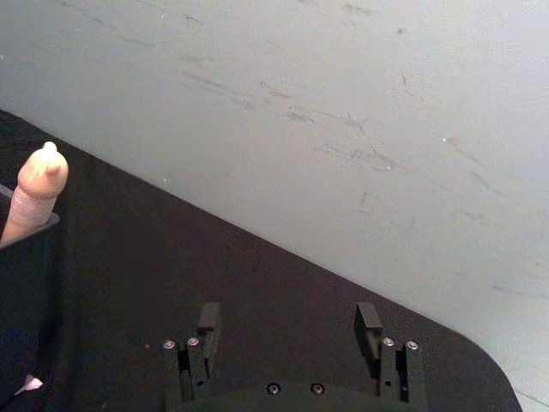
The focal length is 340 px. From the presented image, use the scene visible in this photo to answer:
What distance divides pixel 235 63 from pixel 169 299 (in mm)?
267

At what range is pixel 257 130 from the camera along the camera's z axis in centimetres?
40.7

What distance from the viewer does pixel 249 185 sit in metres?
0.436

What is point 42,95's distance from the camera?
0.475 metres

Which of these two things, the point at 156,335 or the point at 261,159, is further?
the point at 261,159

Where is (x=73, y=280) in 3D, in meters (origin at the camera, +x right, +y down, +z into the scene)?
(-0.170, 0.063, 0.287)

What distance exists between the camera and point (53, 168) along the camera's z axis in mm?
140

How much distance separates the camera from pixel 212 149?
433mm

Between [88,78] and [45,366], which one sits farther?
[88,78]

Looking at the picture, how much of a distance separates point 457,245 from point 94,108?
49.6 cm

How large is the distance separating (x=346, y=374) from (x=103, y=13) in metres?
0.487

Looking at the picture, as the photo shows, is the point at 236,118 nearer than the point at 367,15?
No

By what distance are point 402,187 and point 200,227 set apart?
24.4 centimetres

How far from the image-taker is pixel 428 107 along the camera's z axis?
0.347 m

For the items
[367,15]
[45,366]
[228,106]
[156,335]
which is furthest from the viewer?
[228,106]

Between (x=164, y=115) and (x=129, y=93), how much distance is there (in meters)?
0.056

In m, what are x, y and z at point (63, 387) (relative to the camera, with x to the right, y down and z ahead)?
(-0.134, 0.117, 0.215)

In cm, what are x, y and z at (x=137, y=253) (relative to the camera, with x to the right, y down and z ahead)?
(-13.6, 4.8, 34.1)

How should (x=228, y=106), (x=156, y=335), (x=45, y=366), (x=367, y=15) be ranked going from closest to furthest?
(x=45, y=366), (x=156, y=335), (x=367, y=15), (x=228, y=106)

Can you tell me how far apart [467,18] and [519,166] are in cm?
15.5

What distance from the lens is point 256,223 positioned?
17.76 inches

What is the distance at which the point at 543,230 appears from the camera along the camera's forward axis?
357 mm

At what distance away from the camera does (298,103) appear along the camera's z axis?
38.3cm
